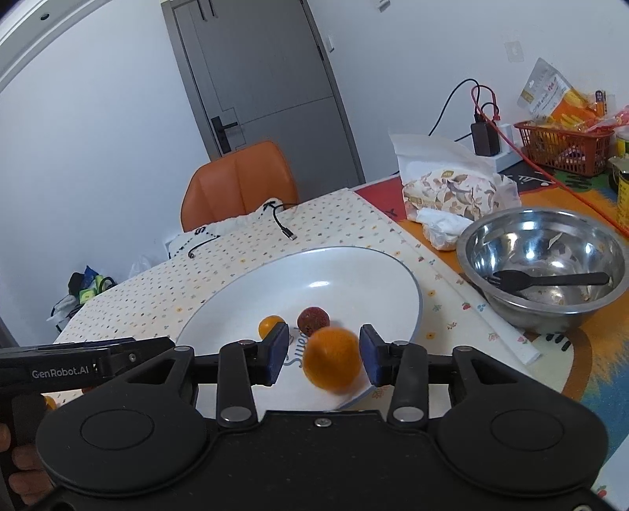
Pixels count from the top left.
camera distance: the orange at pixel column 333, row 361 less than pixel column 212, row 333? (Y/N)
Y.
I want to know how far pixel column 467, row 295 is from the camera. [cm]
The depth is 22.4 cm.
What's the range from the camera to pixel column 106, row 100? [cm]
Maybe 127.6 cm.
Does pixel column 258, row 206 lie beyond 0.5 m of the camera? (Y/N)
Y.
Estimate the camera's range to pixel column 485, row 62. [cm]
Pixel column 485, row 62 sits about 56.9 cm away.
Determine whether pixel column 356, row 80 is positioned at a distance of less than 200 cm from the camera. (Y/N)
Y.
